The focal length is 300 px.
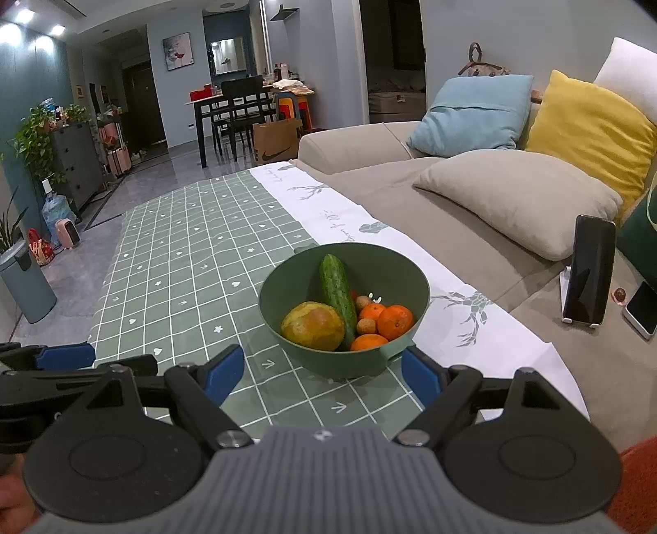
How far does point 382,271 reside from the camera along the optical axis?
1.365 ft

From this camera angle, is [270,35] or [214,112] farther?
[270,35]

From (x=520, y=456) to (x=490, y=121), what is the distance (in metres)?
1.093

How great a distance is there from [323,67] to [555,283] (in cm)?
273.2

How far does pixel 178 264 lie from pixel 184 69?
4.858 m

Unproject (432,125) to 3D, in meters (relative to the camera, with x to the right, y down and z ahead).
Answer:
(0.407, -0.564, 1.006)

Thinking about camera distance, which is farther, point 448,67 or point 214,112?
point 214,112

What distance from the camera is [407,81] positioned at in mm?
4129

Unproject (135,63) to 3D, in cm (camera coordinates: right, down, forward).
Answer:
(-340.9, -384.1, 376.6)

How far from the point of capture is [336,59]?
2102mm

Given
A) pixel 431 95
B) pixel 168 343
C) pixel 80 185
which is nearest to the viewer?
pixel 168 343

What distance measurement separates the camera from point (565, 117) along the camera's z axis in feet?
1.962

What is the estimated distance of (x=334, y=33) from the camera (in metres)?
1.948

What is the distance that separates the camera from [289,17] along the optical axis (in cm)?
254.8

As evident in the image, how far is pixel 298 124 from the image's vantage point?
2533 mm

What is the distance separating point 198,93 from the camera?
2569 mm

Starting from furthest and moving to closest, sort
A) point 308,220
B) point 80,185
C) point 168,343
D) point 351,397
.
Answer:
1. point 80,185
2. point 308,220
3. point 168,343
4. point 351,397

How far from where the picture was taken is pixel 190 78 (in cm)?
378.8

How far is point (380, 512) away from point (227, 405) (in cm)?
32.7

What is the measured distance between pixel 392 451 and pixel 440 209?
2.223 ft

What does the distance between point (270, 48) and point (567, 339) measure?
4573mm

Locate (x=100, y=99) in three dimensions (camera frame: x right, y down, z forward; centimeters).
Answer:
(-378.7, -300.9, 352.7)
